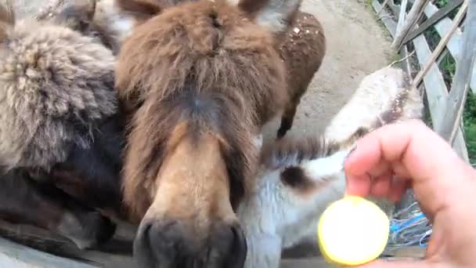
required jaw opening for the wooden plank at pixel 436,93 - 10 cm.
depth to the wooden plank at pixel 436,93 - 390 cm.
